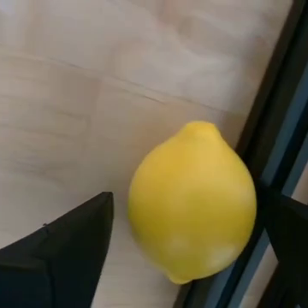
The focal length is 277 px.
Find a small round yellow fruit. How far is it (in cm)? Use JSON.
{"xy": [193, 201], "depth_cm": 8.5}
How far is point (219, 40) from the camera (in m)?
0.097
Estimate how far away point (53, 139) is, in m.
0.094
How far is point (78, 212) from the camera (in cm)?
8.3
